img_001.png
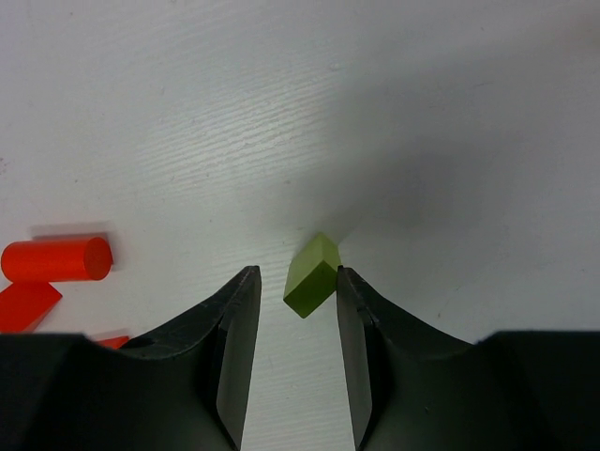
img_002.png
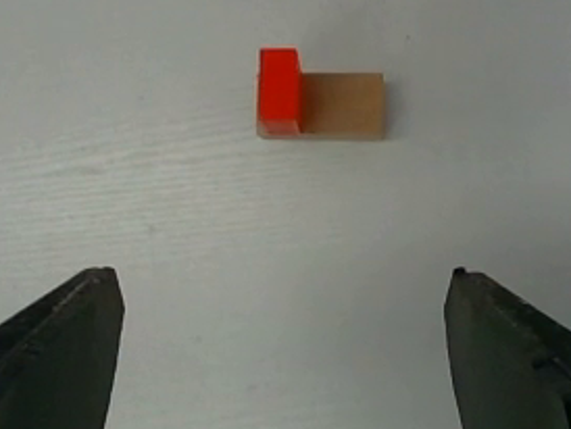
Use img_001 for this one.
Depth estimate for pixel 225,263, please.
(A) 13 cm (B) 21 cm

(B) 21 cm

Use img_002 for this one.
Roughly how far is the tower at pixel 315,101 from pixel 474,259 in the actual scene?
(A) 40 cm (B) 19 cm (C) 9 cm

(C) 9 cm

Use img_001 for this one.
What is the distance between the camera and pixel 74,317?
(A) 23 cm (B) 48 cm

(A) 23 cm

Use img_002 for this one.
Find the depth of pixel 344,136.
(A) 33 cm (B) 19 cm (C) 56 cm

(A) 33 cm

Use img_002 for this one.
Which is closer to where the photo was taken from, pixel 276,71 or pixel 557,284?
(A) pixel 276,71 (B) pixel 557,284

(A) pixel 276,71

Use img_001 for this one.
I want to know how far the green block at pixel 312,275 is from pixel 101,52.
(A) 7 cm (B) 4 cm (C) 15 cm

(C) 15 cm

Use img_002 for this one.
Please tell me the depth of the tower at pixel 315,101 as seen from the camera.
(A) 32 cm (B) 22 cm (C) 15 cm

(A) 32 cm

